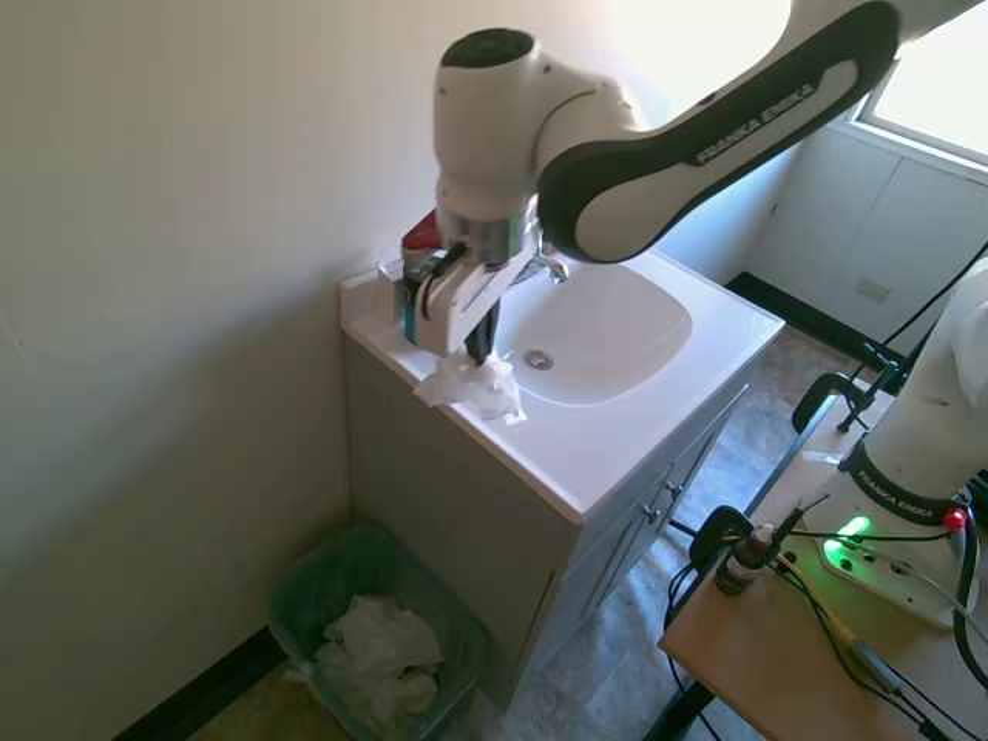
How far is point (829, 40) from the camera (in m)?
0.38
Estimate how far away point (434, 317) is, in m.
0.55
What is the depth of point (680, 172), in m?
0.41
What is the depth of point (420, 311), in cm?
55.0
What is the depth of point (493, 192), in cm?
50.4
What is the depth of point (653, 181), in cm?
41.5
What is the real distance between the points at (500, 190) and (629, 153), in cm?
12.8
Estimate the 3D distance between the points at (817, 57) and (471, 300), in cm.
32.6
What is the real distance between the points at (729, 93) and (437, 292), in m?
0.27
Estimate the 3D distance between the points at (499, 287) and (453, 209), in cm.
12.6
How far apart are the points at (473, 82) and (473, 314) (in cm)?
21.7
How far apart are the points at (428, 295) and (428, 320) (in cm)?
3.2
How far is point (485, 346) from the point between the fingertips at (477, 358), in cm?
3.3
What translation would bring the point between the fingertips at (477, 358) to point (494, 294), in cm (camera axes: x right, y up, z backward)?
2.0, 6.5, 9.0
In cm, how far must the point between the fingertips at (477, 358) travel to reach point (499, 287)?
11.4
